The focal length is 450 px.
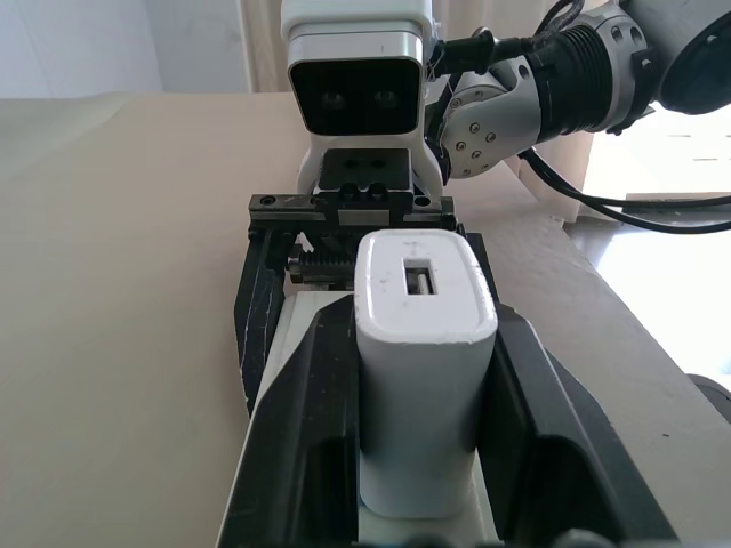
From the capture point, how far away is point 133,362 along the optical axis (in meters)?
0.185

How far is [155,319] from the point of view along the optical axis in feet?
0.684

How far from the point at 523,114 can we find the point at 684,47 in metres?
0.074

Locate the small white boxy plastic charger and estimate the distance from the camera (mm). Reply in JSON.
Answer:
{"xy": [420, 365], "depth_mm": 68}

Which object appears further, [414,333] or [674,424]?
[674,424]

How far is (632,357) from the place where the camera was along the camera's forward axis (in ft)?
0.607

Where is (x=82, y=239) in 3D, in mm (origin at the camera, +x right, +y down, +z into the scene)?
(-175, -24, 278)

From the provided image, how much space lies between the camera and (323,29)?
5.23 inches

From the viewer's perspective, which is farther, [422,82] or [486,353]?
[422,82]

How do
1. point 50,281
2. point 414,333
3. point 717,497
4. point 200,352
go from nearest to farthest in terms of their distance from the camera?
1. point 414,333
2. point 717,497
3. point 200,352
4. point 50,281

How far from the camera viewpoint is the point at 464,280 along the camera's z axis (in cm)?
7.9

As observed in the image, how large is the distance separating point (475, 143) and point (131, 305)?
19.6cm

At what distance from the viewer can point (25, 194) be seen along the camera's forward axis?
341 millimetres

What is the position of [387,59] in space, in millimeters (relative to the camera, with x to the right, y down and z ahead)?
(7, -63, 130)

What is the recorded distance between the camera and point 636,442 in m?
0.151

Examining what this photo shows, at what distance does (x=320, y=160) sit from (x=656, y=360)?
0.161 meters

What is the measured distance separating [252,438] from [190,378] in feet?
0.419

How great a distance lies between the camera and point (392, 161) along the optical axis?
0.546 ft
